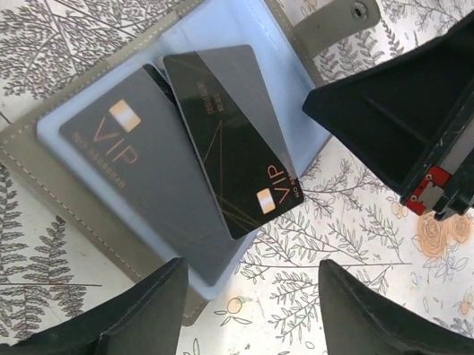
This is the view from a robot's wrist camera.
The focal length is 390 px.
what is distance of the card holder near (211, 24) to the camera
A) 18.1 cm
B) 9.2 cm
A) 18.1 cm
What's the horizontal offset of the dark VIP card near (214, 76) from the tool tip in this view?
Left by 1.9 cm
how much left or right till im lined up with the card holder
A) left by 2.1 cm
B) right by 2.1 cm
A) left by 2.1 cm
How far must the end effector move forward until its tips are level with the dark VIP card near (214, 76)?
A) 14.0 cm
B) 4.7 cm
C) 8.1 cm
C) 8.1 cm
